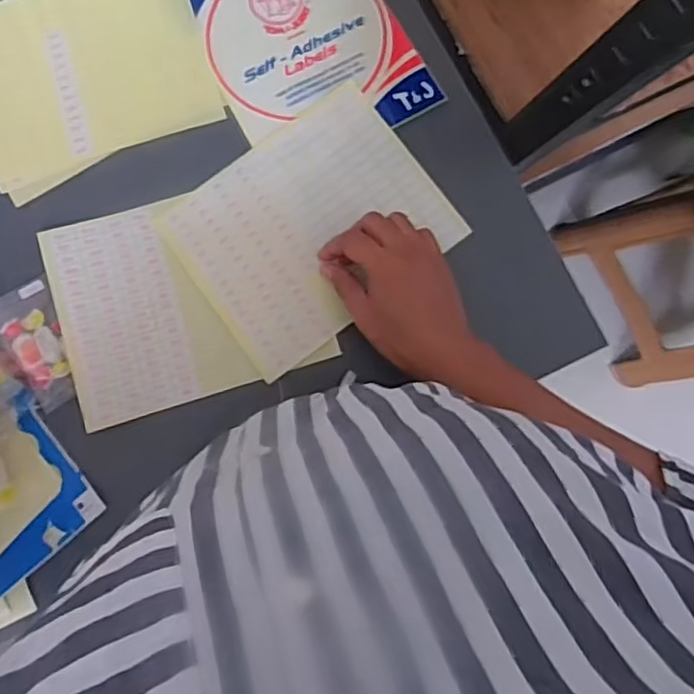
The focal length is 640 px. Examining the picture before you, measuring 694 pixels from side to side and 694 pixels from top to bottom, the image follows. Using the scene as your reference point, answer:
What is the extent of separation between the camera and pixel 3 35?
1.572 ft

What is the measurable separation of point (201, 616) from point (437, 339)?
0.28 metres

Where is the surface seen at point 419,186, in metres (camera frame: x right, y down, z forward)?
(0.055, -0.132, 0.521)

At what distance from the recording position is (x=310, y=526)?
0.27 m

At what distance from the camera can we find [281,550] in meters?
0.26

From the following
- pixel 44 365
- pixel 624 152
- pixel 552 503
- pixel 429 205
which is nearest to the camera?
pixel 552 503

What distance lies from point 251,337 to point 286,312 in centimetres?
3.4

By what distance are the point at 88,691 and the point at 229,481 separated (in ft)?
0.33

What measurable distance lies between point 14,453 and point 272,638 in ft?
1.10

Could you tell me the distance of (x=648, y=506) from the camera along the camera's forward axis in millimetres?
272

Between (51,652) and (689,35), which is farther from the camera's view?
(689,35)

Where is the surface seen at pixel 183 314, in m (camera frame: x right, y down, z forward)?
(-0.132, -0.028, 0.501)

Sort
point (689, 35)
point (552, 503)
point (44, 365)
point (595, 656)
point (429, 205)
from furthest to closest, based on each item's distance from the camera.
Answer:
point (429, 205) > point (44, 365) > point (689, 35) > point (552, 503) > point (595, 656)

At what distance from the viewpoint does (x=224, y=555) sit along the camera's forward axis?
25.8 cm

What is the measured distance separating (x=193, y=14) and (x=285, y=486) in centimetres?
42.1

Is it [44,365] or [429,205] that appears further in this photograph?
[429,205]

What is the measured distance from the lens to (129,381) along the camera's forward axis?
1.624 feet

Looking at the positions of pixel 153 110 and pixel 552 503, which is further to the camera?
pixel 153 110

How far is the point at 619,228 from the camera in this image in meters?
1.26

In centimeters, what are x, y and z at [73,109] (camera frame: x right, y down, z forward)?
(-23.1, -20.0, 49.1)

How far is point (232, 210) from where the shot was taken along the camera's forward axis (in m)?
0.51

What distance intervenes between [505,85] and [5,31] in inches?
17.37

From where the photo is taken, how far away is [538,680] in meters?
0.22
